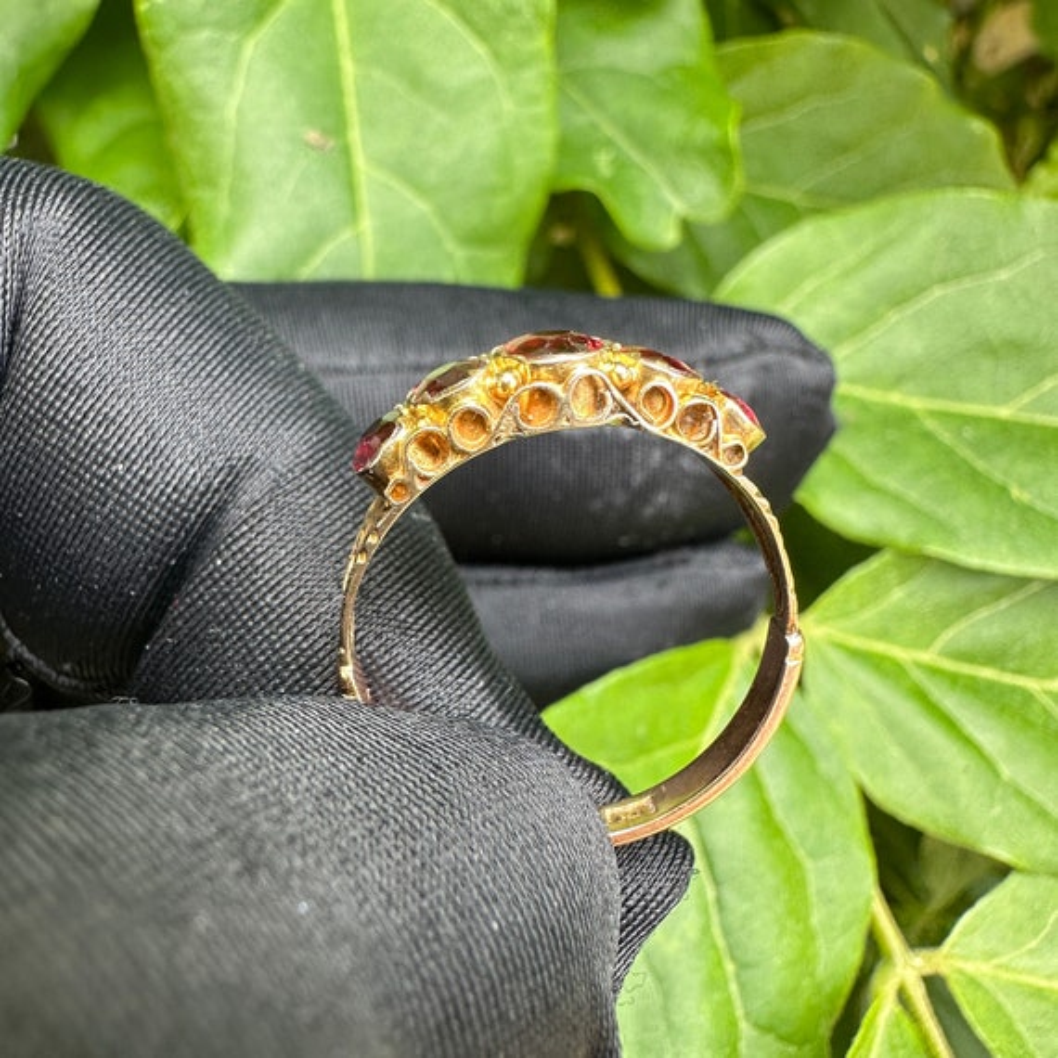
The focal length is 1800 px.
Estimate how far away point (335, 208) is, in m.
0.097
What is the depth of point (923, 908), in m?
0.099
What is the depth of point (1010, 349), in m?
0.097
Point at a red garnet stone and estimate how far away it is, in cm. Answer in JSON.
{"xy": [552, 344], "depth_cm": 7.3}
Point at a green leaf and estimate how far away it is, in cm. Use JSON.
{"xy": [826, 147], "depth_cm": 11.4}
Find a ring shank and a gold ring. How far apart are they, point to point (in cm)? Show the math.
Ring shank: pixel (737, 728), depth ≈ 8.2 cm
Gold ring: pixel (567, 405), depth ≈ 7.3 cm
Offset across the image ≈ 1.6 cm
Depth offset = 8.2 - 7.3 = 0.9 cm
Total distance = sqrt(offset across the image^2 + depth offset^2) = sqrt(1.6^2 + 0.9^2) = 1.8 cm
